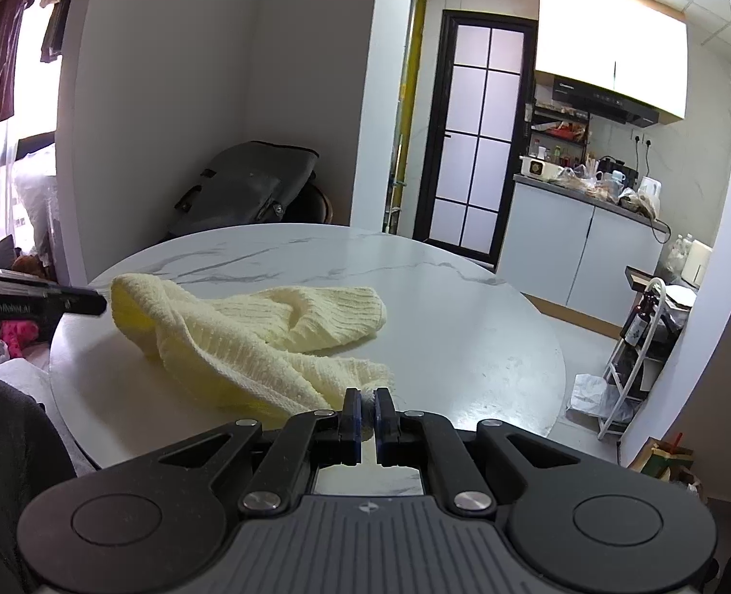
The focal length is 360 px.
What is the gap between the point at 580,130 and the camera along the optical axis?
1.850 m

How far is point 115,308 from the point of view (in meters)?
0.196

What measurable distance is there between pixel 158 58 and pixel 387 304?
3.187ft

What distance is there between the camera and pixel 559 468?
5.9 cm

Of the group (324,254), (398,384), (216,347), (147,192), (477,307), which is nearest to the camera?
(216,347)

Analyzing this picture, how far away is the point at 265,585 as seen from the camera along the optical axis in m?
0.035

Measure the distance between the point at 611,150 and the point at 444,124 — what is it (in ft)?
4.041

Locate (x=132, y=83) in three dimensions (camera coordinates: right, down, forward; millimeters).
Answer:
(-627, -586, 684)

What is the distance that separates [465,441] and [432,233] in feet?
9.179

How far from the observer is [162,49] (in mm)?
709

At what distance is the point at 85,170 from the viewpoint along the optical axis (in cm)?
67.0

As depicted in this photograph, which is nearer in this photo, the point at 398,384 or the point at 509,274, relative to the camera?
the point at 398,384

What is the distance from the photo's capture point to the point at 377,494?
17.9 cm

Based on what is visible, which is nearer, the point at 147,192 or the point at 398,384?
the point at 398,384

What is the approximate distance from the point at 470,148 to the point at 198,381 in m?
2.634

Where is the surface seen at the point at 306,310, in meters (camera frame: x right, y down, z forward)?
(-0.046, 0.010, 0.274)

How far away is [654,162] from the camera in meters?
1.698

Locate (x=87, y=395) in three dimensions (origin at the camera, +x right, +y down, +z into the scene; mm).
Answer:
(-211, 71, 203)

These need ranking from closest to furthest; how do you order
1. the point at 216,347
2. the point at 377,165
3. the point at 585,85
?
1. the point at 216,347
2. the point at 377,165
3. the point at 585,85

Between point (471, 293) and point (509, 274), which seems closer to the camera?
point (471, 293)

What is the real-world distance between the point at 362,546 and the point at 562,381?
1.017 feet

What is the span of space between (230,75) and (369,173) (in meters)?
0.593

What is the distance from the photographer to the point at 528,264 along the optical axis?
78.03 inches
